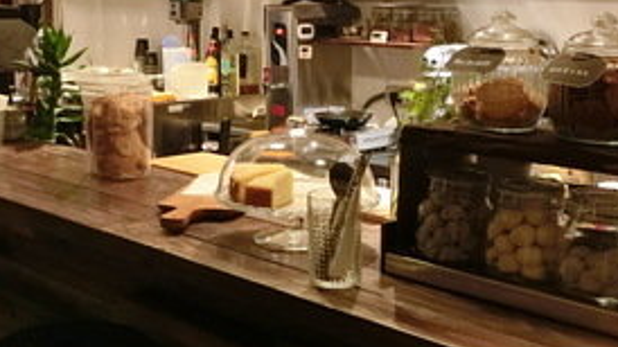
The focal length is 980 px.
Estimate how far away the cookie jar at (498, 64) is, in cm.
160.8
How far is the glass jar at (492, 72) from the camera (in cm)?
160.8
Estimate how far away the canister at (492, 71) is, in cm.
160.8
